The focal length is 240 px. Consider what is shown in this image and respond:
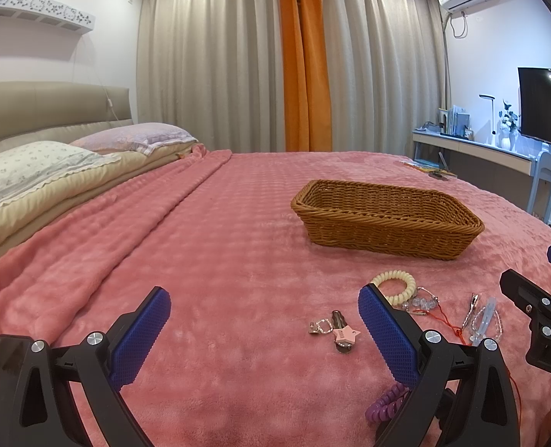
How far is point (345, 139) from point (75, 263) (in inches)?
83.89

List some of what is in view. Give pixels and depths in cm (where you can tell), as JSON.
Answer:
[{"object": "purple coil tie", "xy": [384, 402]}, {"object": "pink blanket", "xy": [207, 256], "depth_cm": 31.4}]

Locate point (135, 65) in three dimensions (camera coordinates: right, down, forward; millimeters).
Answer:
(-1326, -1538, 1598)

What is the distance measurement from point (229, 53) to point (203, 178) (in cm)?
162.6

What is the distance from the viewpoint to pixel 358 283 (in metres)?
0.25

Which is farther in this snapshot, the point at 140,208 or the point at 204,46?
the point at 204,46

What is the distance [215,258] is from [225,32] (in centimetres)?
215.2

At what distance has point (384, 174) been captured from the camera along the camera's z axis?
2.626ft

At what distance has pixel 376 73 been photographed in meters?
1.75

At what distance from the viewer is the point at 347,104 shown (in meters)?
1.85

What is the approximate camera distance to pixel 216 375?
5.88 inches

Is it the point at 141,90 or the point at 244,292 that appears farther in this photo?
the point at 141,90

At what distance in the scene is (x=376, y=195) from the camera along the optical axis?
0.42 meters

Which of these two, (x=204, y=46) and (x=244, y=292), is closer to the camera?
(x=244, y=292)

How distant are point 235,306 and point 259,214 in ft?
0.81

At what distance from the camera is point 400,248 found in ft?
0.96

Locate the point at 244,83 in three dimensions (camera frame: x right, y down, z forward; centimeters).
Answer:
(-25.2, -119.8, 175.0)

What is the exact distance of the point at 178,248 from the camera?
0.33m
